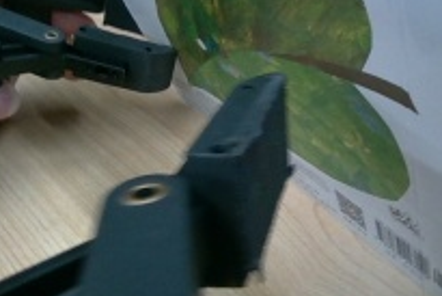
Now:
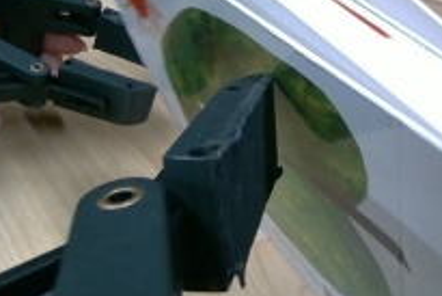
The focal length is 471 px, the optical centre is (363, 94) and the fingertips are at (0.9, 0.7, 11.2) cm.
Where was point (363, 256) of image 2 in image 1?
[373, 123]
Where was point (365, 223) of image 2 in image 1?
[372, 84]
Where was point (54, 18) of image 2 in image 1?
out of view
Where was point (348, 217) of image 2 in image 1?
[355, 86]
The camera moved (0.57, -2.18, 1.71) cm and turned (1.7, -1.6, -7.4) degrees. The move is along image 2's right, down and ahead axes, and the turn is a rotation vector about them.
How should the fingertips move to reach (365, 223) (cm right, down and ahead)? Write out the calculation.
Match in image 1: (372, 84)
Lens distortion: small
Corrected for the turn = (372, 84) rotated by (-1.7, 1.6, 7.4) degrees = (385, 100)
Shift in y = 100 − 223 = -123 px
Pixels from centre = 100 − 94 = 6 px
Depth = (focal length × move down − pixels from centre × move ahead) / shift = (471 × (-2.18) − 6 × 1.71) / (-123) = (-1026.78 − 10.26) / (-123) = -1037.04 / (-123) = 8.4 cm
Right of the camera = (x − centre x) × depth / focal length = (365 − 363) × 8.4 / 471 = 0.0 cm
Down from the camera = (y − centre y) × depth / focal length = (223 − 94) × 8.4 / 471 = 2.3 cm
Offset = (right, down, depth) − fingertips = (0.0, 2.3, 8.4) − (0.9, 0.7, 11.2) = (-0.9, 1.6, -2.8) cm
Is that point where the fingertips would close? maybe
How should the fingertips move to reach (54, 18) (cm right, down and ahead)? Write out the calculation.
Match in image 1: out of view, so can't triangulate
Depth by eye ≈ 23.8 cm
Right of the camera ≈ -15.8 cm
Down from the camera ≈ -3.9 cm
Offset = (right, down, depth) − fingertips = (-15.8, -3.9, 23.8) − (0.9, 0.7, 11.2) = (-16.7, -4.6, 12.6) cm
Is that point where the fingertips would close? no
